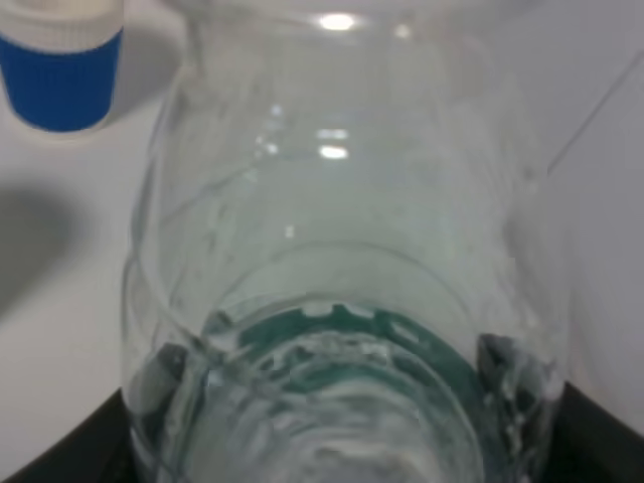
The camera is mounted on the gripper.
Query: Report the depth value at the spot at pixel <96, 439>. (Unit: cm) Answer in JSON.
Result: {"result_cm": 8.5}
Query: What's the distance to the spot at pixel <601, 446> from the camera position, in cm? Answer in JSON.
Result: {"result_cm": 8.0}
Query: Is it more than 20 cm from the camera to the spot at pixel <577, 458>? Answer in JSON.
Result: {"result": false}
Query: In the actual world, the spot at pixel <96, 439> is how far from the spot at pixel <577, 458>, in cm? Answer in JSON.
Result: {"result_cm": 6.4}
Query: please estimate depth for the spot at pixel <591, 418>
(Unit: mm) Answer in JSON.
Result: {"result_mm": 88}
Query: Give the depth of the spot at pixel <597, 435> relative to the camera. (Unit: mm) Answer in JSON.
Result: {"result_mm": 83}
